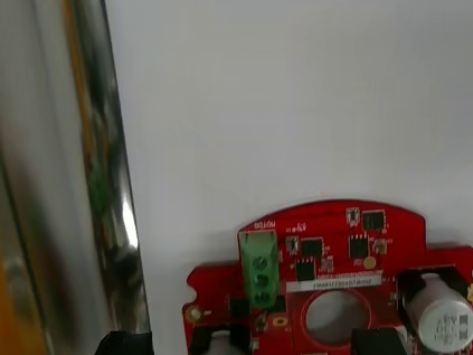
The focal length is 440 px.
Any idea how far the green block at (257, 254) is from the red circuit board at (278, 344)? A rough figure will do. Say it as you would aloud.
Four centimetres.
What length does the green block at (257, 254) have? A rough figure will do. Say it as you would aloud.
Two centimetres.
